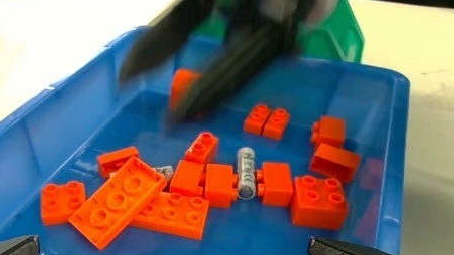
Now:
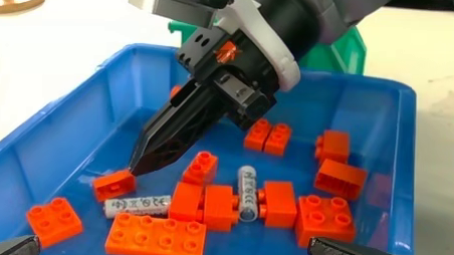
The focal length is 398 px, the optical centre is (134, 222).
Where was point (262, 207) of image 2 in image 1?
[260, 185]
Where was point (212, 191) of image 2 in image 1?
[213, 169]
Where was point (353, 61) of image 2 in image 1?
[351, 51]
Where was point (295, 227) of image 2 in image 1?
[291, 204]
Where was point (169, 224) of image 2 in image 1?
[173, 197]
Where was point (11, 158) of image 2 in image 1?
[21, 130]
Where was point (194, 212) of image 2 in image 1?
[195, 187]
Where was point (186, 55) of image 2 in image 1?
moved
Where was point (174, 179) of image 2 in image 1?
[176, 156]
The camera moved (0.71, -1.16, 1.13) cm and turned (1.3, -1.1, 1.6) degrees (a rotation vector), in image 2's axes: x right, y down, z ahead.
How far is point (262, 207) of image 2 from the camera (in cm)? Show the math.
In image 1: (260, 185)
Lens distortion: small
Without the rotation = (260, 185) rotated by (-1.3, 1.1, -1.6) degrees = (267, 190)
Disparity in y = 190 - 207 = -17 px
Pixels from centre = 190 - 222 = -32 px
Depth = (focal length * move down - pixels from centre * move ahead) / disparity = (398 * (-1.16) - (-32) * 1.13) / (-17) = (-461.68 - (-36.16)) / (-17) = -425.52 / (-17) = 25.0 cm
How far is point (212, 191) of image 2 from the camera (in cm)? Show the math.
In image 1: (213, 169)
Lens distortion: small
Without the rotation = (213, 169) rotated by (-1.3, 1.1, -1.6) degrees = (219, 176)
Disparity in y = 176 - 191 = -15 px
Pixels from centre = 176 - 222 = -46 px
Depth = (focal length * move down - pixels from centre * move ahead) / disparity = (398 * (-1.16) - (-46) * 1.13) / (-15) = (-461.68 - (-51.98)) / (-15) = -409.7 / (-15) = 27.3 cm
